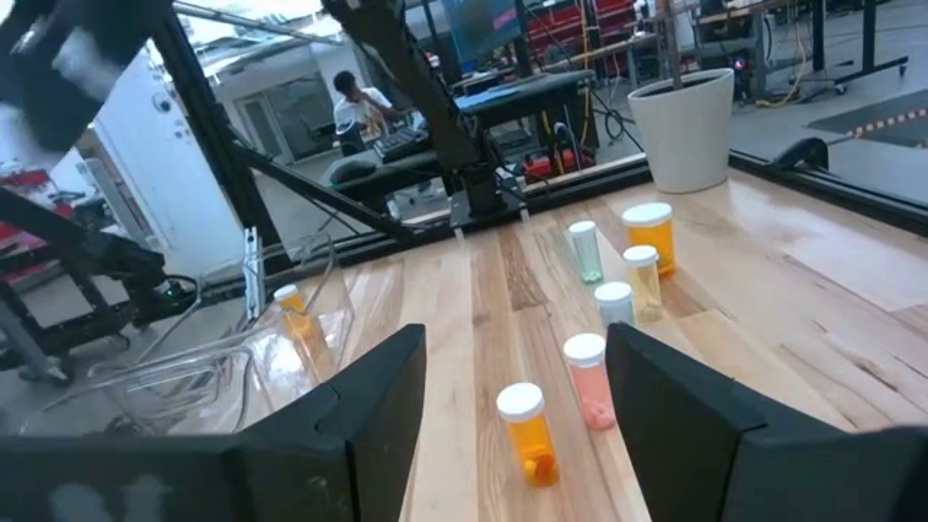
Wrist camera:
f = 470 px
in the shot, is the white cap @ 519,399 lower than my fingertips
Yes
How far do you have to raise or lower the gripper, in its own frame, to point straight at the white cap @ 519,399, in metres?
0.13 metres down
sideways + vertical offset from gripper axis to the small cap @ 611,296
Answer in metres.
0.11 metres to the right, 0.10 metres down
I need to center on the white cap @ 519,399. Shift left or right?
Right
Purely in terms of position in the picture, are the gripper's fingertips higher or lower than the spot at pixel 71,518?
Higher
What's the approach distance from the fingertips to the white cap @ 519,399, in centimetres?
15 centimetres
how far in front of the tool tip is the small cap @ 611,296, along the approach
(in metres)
0.25 metres
